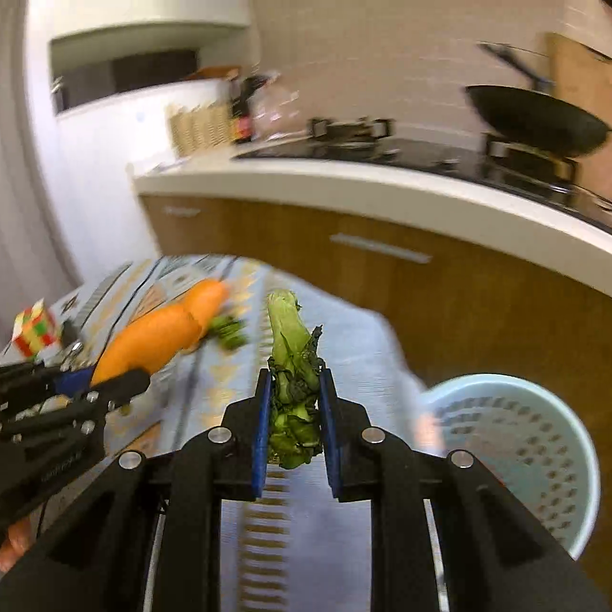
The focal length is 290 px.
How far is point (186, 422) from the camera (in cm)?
21.8
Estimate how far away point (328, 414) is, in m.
0.090
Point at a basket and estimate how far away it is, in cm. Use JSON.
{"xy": [530, 448], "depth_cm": 26.3}
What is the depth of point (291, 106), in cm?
83.9
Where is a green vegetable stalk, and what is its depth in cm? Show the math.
Pixel: (293, 376)
Opposite edges: (273, 380), (319, 379)
Size in the image = √((319 - 273)² + (380 - 379)²) = 46 px
True size ≈ 1.8 cm
Depth = focal length · true size / size in the image = 290 · 1.8 / 46 = 11.3 cm
